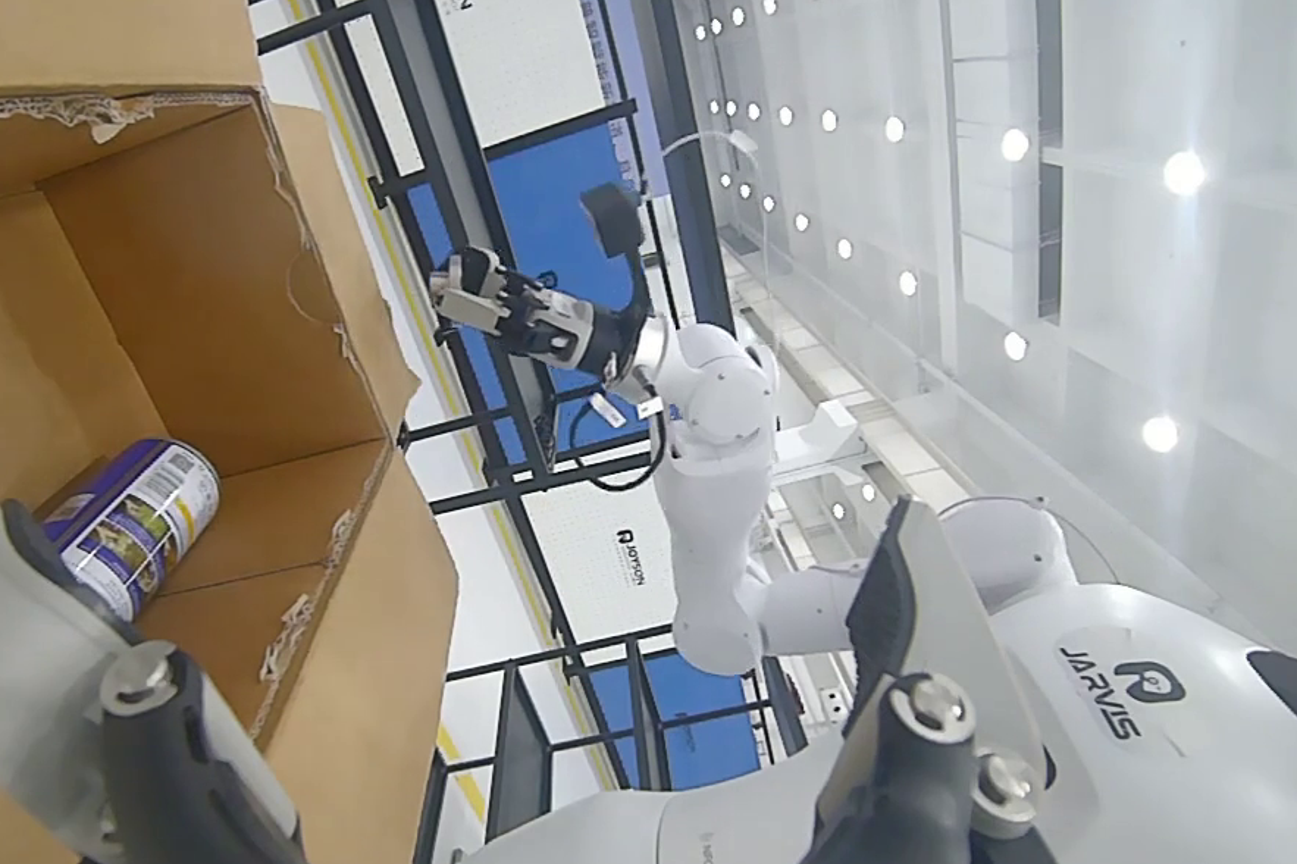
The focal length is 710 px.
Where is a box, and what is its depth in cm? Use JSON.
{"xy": [15, 222], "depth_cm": 39.4}
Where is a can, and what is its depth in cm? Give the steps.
Pixel: (127, 525)
Opposite edges: (97, 475), (179, 557)
Span in the image = √((179 − 97)² + (557 − 475)²) = 116 px
Physical span ≈ 6.0 cm
Distance = focal length × physical span / span in the image = 710 × 6.0 / 116 = 36.7 cm
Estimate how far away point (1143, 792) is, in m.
0.350
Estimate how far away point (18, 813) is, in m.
0.144
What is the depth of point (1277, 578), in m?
3.867
